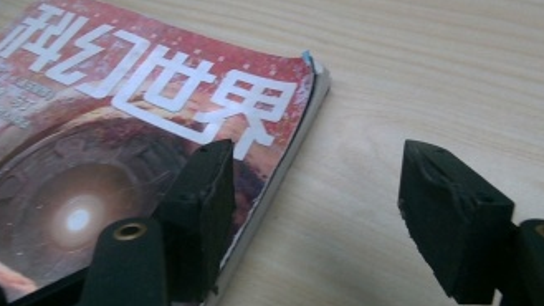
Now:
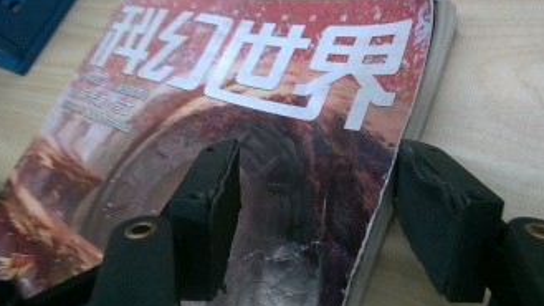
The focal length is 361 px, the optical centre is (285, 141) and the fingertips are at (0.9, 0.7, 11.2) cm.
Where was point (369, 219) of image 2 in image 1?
[237, 231]
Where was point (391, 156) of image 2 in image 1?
[262, 184]
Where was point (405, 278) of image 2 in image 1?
[258, 279]
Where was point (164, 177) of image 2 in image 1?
[57, 176]
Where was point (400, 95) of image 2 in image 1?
[278, 139]
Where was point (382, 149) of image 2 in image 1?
[257, 178]
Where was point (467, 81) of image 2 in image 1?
[330, 130]
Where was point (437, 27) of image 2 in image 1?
[313, 93]
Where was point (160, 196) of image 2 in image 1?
[50, 194]
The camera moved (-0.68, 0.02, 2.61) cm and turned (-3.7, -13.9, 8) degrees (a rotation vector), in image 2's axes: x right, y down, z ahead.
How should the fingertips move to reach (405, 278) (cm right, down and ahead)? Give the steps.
Same point in image 1: (258, 279)
Lens distortion: small
Corrected for the turn = (258, 279) rotated by (3.7, 13.9, -8) degrees = (364, 251)
Shift in x = 364 − 405 = -41 px
Pixels from centre = 364 − 285 = 79 px
Depth = (focal length × move right − pixels from centre × move ahead) / shift = (361 × (-0.68) − 79 × 2.61) / (-41) = (-245.48 − 206.19) / (-41) = -451.67 / (-41) = 11.0 cm
Right of the camera = (x − centre x) × depth / focal length = (405 − 285) × 11.0 / 361 = 3.7 cm
Down from the camera = (y − centre y) × depth / focal length = (278 − 141) × 11.0 / 361 = 4.2 cm
From the fingertips = (right, down, depth) − fingertips = (3.7, 4.2, 11.0) − (0.9, 0.7, 11.2) = (2.8, 3.5, -0.2) cm
Is that point where the fingertips would close? no
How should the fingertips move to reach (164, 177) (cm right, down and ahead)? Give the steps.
Same point in image 1: (57, 176)
Lens distortion: small
Corrected for the turn = (57, 176) rotated by (3.7, 13.9, -8) degrees = (170, 172)
Shift in x = 170 − 164 = 6 px, too small to triangulate
Depth by eye ≈ 14.6 cm
Right of the camera = (x − centre x) × depth / focal length = (164 − 285) × 14.6 / 361 = -4.9 cm
Down from the camera = (y − centre y) × depth / focal length = (177 − 141) × 14.6 / 361 = 1.5 cm
From the fingertips = (right, down, depth) − fingertips = (-4.9, 1.5, 14.6) − (0.9, 0.7, 11.2) = (-5.8, 0.8, 3.4) cm
Is that point where the fingertips would close? no
